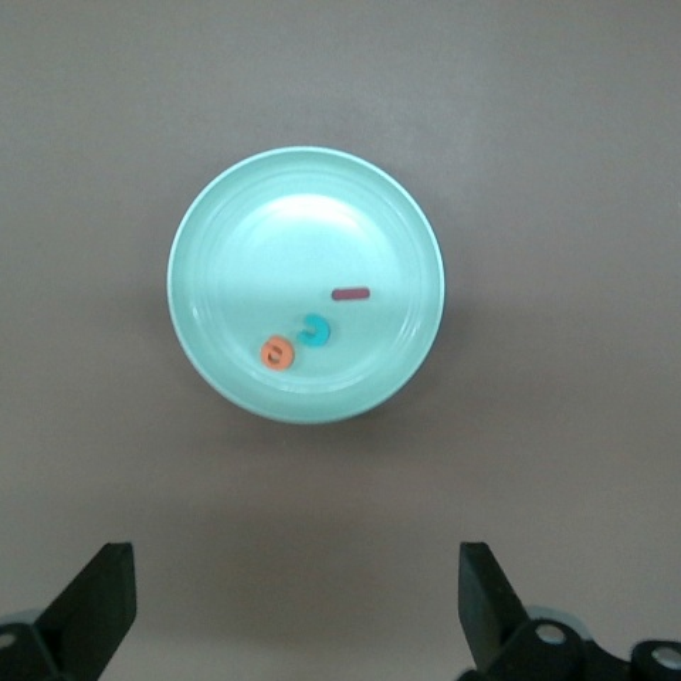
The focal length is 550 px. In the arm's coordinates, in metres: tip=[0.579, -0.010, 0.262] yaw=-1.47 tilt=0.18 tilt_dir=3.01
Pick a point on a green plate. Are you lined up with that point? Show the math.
Green plate: at (288, 227)
Where the gripper would land: (333, 339)
Offset right in the picture ≈ -0.031 m
Offset up in the picture ≈ 0.084 m
Picture right, in the arm's axes = (cos(yaw), sin(yaw)) = (cos(-1.47), sin(-1.47)) = (0.101, -0.995)
Picture up, in the arm's axes = (-sin(yaw), cos(yaw)) = (0.995, 0.101)
Move = offset right · picture right + offset up · picture up = -0.031 · (0.101, -0.995) + 0.084 · (0.995, 0.101) = (0.080, 0.039) m
Goal = tip + move = (0.579, -0.010) + (0.080, 0.039) = (0.659, 0.029) m
Distance to move = √(0.080² + 0.039²) = 0.089 m
Lined up (within 0.02 m)? 0.089 ≥ 0.02, so no
